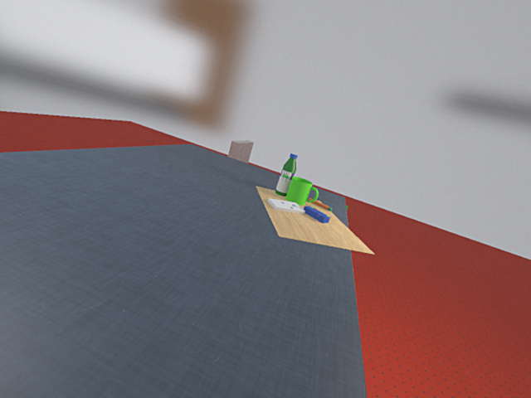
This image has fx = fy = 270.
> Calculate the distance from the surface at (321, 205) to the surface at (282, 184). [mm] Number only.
182
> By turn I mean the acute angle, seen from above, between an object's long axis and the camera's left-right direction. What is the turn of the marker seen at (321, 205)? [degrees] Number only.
37
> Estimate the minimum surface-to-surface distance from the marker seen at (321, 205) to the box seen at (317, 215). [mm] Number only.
121
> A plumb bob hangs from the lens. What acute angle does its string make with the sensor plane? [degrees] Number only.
17
